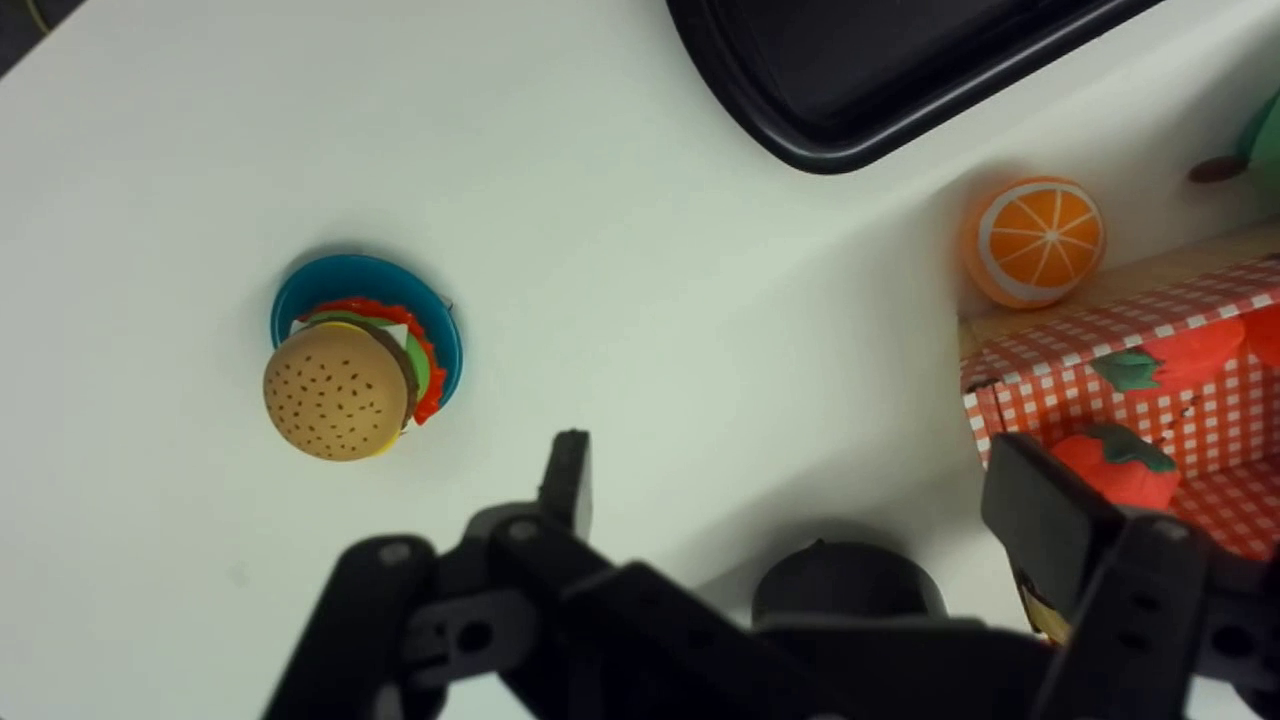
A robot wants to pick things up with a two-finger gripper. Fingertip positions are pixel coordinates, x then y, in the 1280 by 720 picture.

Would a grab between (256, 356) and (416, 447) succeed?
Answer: Yes

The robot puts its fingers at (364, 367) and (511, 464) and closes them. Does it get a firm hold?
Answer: No

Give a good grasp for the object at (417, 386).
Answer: [[264, 342], [426, 427]]

